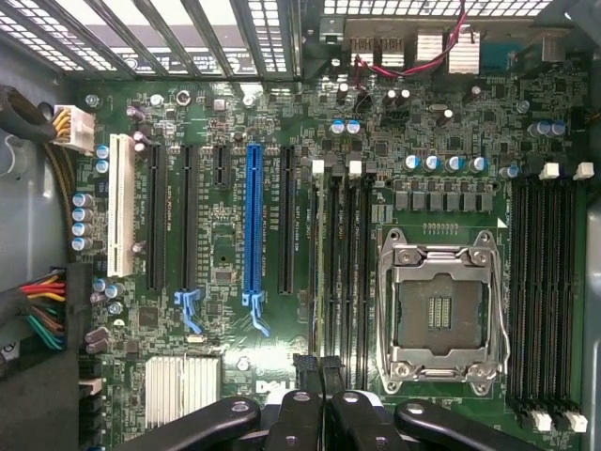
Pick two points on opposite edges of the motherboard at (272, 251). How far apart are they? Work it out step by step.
Physical size ≈ 31.9 cm
Edges: (80, 251), (583, 252)
Size in pixels = √((583 - 80)² + (252 - 251)²) = 503 px
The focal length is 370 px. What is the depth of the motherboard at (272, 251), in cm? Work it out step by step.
Distance = focal length · physical size / size in pixels = 370 · 31.9 / 503 = 23.5 cm
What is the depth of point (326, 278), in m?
0.231
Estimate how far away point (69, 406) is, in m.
0.205
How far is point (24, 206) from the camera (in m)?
0.205
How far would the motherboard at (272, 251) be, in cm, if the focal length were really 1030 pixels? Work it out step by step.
Distance = focal length · physical size / size in pixels = 1030 · 31.9 / 503 = 65.3 cm
